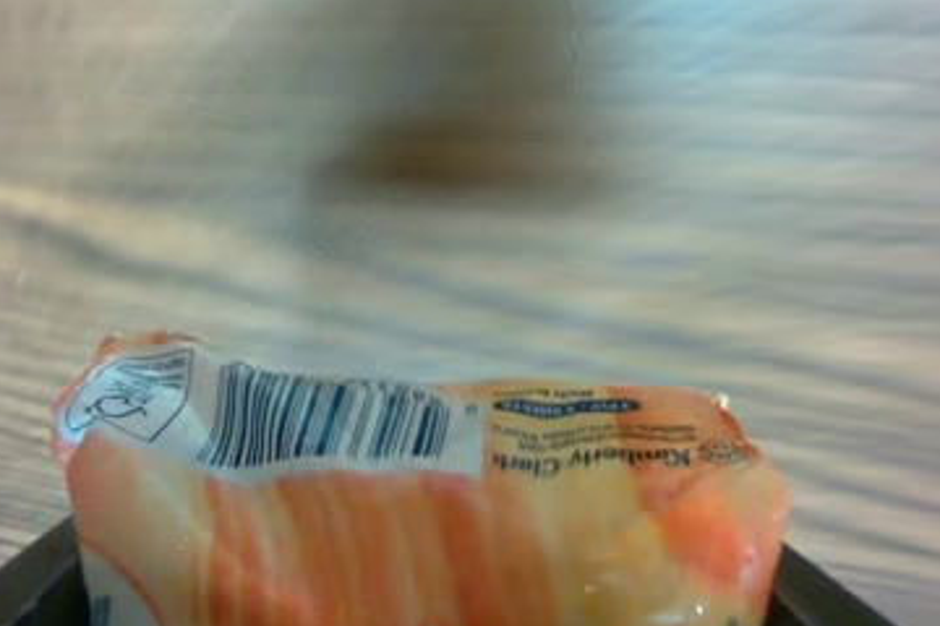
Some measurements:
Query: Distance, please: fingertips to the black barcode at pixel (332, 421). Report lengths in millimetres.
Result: About 33 mm
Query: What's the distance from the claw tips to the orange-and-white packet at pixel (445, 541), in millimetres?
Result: About 34 mm
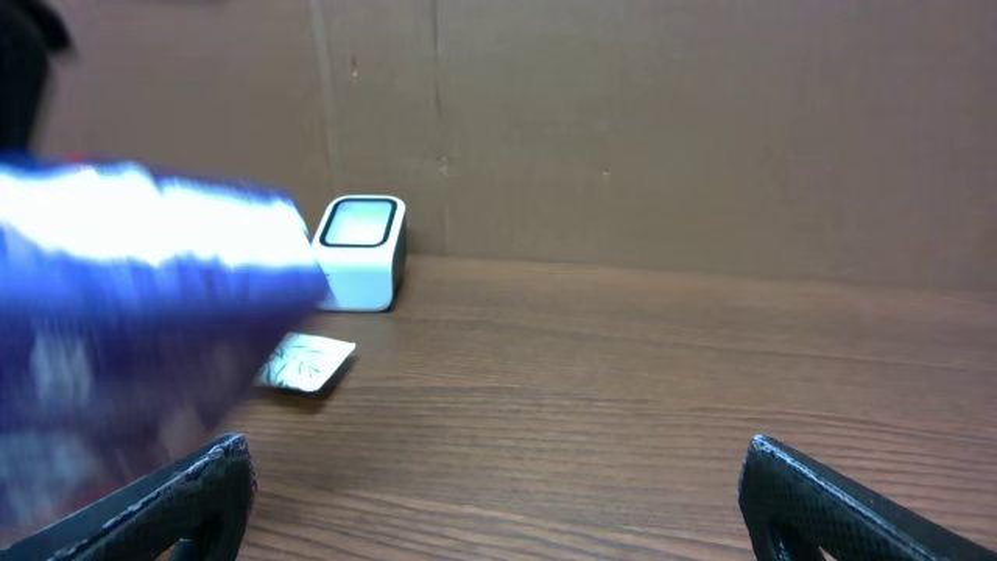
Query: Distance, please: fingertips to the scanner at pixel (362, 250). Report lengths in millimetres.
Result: About 444 mm
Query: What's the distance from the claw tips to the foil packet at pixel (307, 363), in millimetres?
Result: About 335 mm
